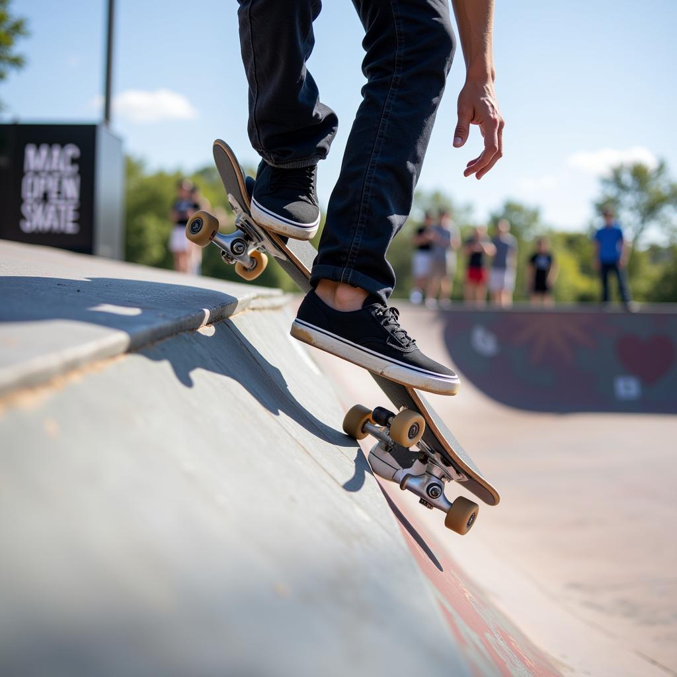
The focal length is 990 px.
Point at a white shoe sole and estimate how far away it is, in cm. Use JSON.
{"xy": [375, 360], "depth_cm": 157.8}
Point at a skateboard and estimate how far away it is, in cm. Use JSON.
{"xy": [394, 432], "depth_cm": 157.9}
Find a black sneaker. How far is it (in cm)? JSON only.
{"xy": [371, 344], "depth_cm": 157.4}
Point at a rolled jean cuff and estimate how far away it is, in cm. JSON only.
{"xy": [350, 280], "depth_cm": 154.8}
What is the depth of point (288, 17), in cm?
161.0
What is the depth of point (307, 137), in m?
1.74
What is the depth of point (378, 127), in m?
1.56
